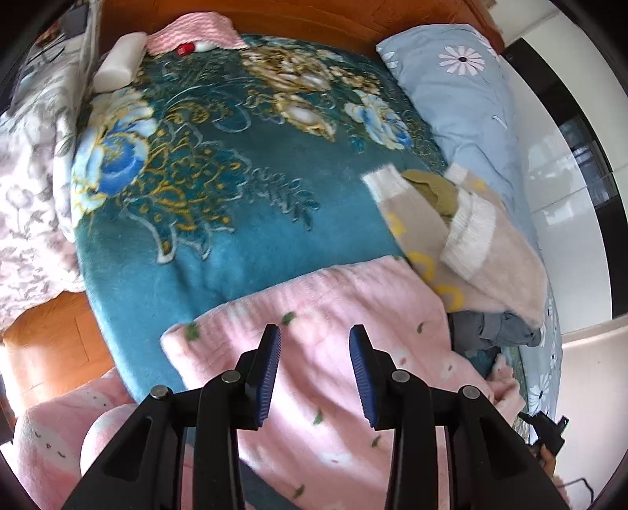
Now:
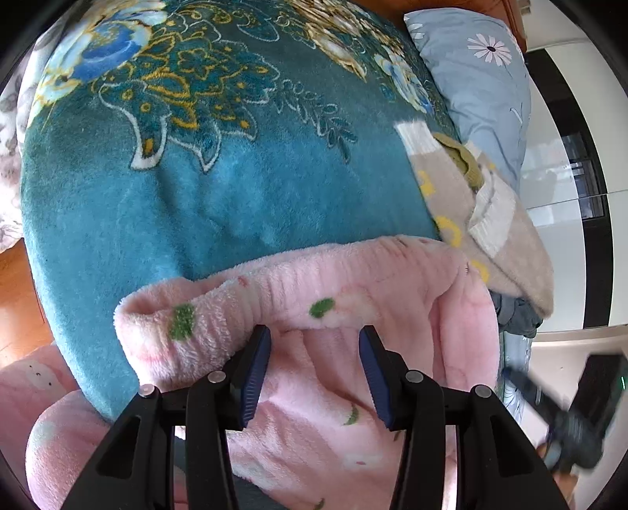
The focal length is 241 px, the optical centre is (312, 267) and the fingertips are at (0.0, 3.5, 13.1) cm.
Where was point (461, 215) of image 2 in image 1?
[434, 246]
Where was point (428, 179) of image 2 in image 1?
[398, 220]
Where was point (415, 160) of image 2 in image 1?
[382, 205]
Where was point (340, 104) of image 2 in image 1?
[304, 176]
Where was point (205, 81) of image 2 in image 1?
[193, 189]
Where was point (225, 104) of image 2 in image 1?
[210, 207]
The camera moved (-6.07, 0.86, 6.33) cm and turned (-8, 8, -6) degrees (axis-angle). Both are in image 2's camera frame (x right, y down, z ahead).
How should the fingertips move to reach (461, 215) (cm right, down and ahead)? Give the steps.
Match in image 1: (434, 246)
Lens distortion: too large to triangulate
Depth ≈ 26.7 cm
Right of the camera ≈ 19.5 cm
Down from the camera ≈ -6.9 cm
Offset = (right, down, depth) - fingertips = (19.5, -6.9, 26.7) - (0.0, 3.5, 13.1) = (19.5, -10.4, 13.6) cm
Between the fingers? no
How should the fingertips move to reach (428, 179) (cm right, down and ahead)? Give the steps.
Match in image 1: (398, 220)
Lens distortion: too large to triangulate
Depth ≈ 26.2 cm
Right of the camera ≈ 14.5 cm
Down from the camera ≈ -11.1 cm
Offset = (right, down, depth) - fingertips = (14.5, -11.1, 26.2) - (0.0, 3.5, 13.1) = (14.5, -14.6, 13.1) cm
Between the fingers? no
